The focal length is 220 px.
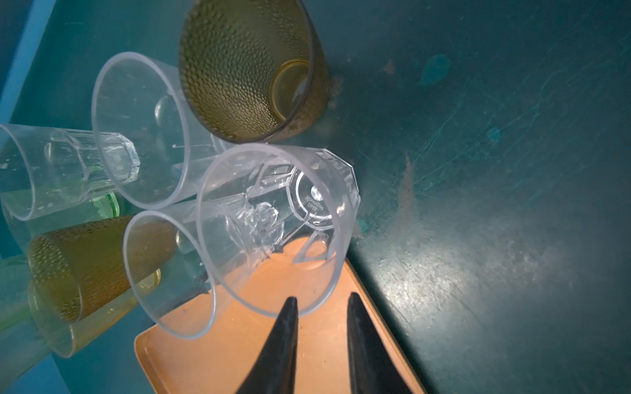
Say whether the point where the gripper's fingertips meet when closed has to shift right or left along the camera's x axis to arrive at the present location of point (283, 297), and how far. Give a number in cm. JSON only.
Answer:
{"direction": "left", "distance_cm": 2.1}

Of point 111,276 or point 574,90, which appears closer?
point 574,90

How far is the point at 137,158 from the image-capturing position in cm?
15.7

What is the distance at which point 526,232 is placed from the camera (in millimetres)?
142

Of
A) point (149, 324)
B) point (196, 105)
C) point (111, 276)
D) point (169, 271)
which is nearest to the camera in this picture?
point (196, 105)

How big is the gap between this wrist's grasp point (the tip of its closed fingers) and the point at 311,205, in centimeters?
10.0

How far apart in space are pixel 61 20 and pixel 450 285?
0.515 m

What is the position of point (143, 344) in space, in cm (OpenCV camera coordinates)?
(-26.5, 23.3, 33.6)

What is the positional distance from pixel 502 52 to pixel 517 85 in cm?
2.0

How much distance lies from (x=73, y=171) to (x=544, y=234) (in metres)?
0.390

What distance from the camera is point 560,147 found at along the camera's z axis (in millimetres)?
129

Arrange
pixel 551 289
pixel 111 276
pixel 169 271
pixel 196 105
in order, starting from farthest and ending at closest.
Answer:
1. pixel 111 276
2. pixel 169 271
3. pixel 551 289
4. pixel 196 105

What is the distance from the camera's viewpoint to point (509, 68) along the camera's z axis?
0.431 feet

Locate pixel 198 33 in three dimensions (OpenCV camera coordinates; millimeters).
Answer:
(-60, -68, 110)

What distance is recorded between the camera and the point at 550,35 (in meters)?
0.123

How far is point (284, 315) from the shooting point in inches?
3.15

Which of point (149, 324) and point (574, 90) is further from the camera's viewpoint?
point (149, 324)

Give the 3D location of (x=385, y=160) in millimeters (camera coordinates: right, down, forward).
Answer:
(50, -14, 166)

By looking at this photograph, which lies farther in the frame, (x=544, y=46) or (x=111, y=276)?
(x=111, y=276)

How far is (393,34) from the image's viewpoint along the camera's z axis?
151mm

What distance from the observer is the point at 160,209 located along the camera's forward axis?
13.2 centimetres

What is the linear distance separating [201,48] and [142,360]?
43.1cm

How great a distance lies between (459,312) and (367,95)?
16.6 cm

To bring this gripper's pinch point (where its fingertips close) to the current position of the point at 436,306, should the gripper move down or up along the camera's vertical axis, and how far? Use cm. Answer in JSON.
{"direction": "down", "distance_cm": 4.0}

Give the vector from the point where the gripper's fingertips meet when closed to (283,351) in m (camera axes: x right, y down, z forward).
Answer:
(-0.009, -0.003, -0.029)

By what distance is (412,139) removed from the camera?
157 mm

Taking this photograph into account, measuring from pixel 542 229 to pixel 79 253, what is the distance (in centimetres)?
33.4
